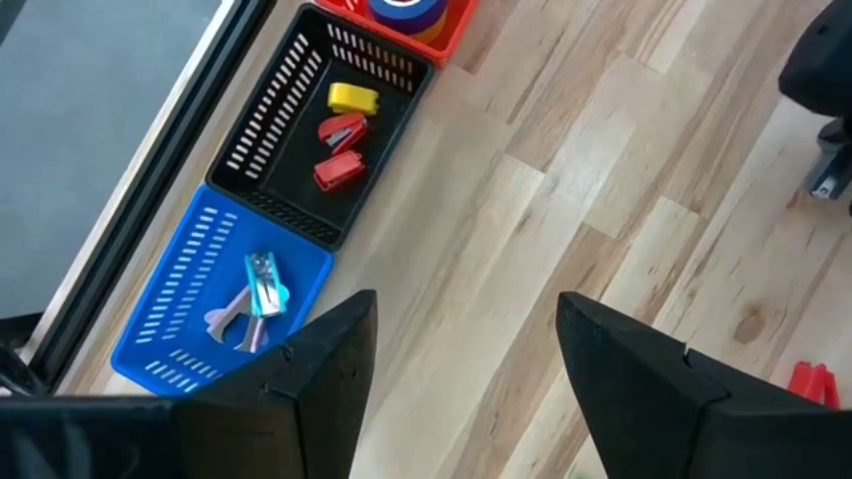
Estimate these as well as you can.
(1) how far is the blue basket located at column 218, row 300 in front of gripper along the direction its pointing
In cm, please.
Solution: 23.0 cm or so.
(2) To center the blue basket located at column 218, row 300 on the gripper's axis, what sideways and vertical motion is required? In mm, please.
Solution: Move the gripper 190 mm left and 114 mm down.
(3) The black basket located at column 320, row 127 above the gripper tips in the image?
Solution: Yes.
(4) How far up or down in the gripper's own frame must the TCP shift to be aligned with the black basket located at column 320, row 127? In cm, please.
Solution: You'd move 2.6 cm up.
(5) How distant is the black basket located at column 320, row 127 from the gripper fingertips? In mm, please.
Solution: About 281 mm.
